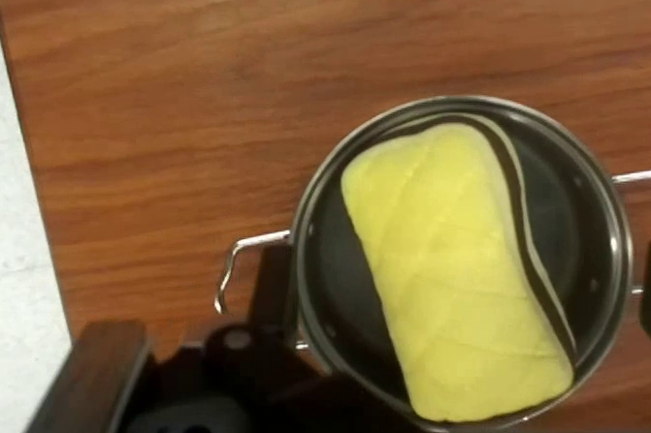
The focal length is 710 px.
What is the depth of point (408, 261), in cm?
17.8
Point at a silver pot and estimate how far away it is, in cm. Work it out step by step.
Location: (578, 221)
Endpoints: (316, 170), (615, 337)
Span in the image = √((615 − 316)² + (337 − 170)²) = 342 px
Physical span ≈ 9.6 cm
Depth = focal length × physical span ÷ span in the image = 710 × 9.6 ÷ 342 = 19.9 cm
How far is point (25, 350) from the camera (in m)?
1.023
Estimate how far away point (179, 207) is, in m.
0.231
